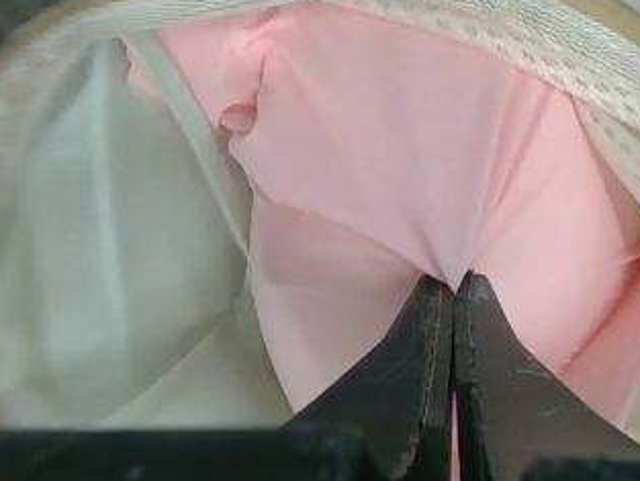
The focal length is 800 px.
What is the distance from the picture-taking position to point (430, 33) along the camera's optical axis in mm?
139

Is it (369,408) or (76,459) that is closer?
(76,459)

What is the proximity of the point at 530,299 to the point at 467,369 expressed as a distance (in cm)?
5.4

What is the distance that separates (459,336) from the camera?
0.109 m

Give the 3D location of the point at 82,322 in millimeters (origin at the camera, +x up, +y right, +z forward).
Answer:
(-16, -45, 165)

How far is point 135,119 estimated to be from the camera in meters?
0.165

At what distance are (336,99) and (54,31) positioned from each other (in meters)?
0.050

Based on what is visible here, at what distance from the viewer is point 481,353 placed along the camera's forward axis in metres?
0.101

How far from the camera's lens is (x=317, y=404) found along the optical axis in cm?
8.9

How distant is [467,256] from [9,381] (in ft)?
0.280

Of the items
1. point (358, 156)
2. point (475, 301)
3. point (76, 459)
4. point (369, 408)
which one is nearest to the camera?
point (76, 459)

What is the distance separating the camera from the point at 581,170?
145mm

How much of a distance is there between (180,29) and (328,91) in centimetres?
3.1

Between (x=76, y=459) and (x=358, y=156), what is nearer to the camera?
(x=76, y=459)

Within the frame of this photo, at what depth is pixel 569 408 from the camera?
0.082 metres

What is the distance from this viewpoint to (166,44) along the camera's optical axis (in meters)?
0.155

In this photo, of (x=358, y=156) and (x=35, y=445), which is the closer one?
(x=35, y=445)

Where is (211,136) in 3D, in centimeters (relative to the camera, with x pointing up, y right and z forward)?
(2.0, -2.1, 16.0)

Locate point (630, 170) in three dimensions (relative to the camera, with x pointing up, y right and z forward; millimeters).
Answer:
(13, 57, 141)

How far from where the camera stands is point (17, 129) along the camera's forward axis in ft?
0.506

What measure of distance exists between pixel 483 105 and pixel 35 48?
0.259 ft

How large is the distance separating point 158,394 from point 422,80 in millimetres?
86

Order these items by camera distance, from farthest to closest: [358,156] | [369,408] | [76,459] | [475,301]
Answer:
[358,156] → [475,301] → [369,408] → [76,459]
